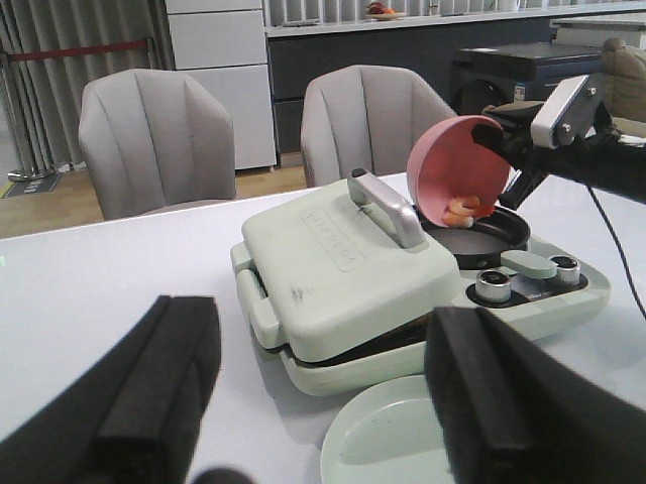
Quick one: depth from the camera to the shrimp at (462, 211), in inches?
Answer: 23.5 inches
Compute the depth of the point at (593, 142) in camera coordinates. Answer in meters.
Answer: 0.481 meters
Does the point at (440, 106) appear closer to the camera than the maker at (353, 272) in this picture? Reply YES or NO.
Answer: NO
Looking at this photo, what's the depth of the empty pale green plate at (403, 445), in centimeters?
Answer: 40.6 centimeters
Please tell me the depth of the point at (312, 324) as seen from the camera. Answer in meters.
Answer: 0.409 meters
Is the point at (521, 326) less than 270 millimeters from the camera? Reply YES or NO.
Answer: NO
